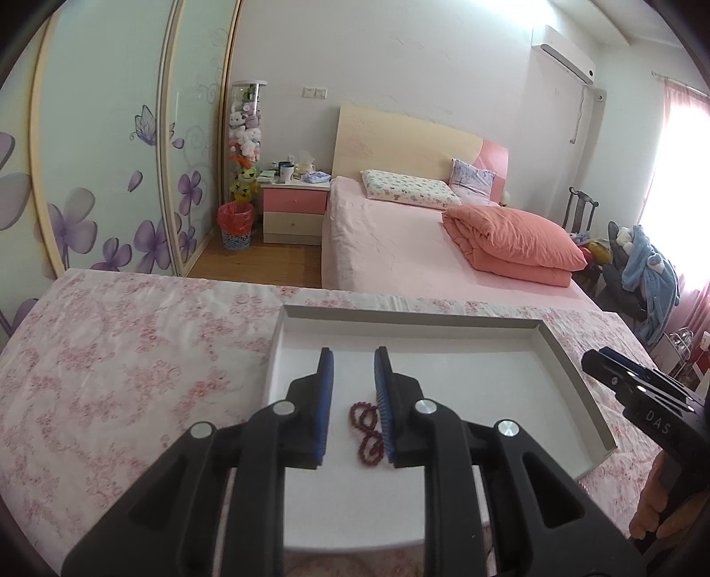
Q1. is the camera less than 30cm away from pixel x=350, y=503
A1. Yes

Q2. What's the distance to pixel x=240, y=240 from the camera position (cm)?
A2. 176.8cm

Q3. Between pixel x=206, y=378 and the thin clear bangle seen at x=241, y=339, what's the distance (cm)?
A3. Not in view

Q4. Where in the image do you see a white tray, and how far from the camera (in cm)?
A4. x=572, y=377, 23.5cm

